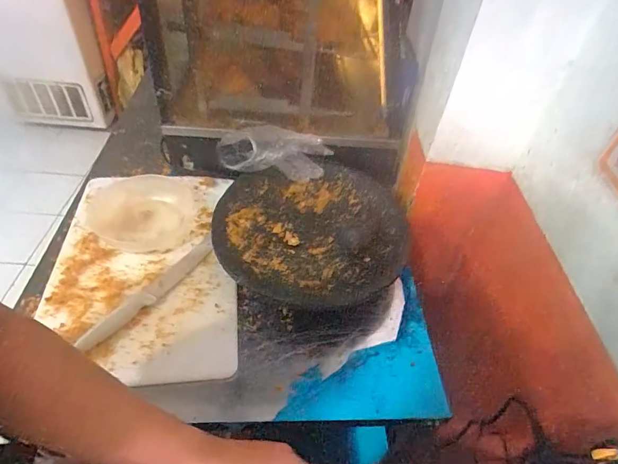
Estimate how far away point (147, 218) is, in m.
0.703
